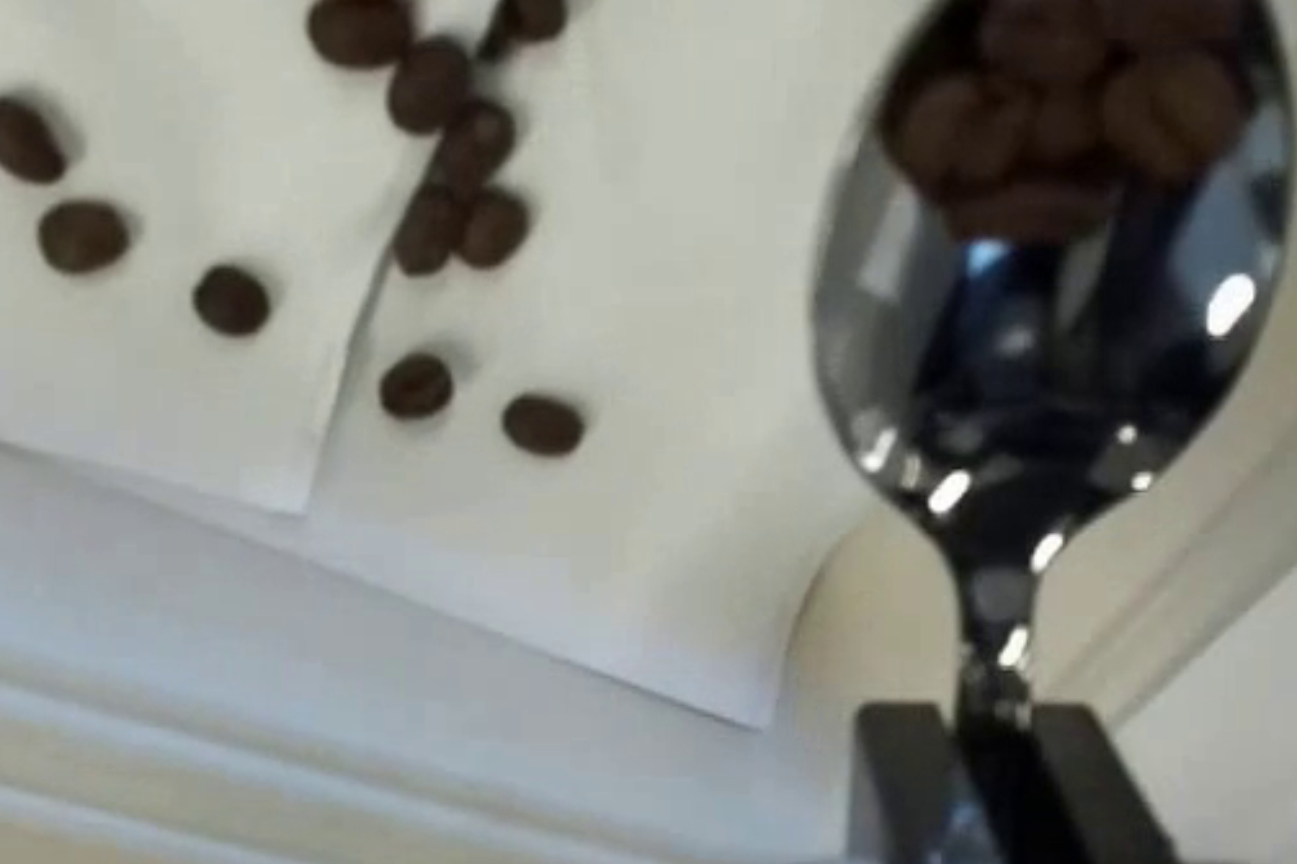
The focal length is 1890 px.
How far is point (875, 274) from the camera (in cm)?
15.3
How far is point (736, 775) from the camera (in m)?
0.25
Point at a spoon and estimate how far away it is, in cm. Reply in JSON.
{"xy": [1053, 279], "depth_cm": 14.7}
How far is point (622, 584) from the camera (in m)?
0.25
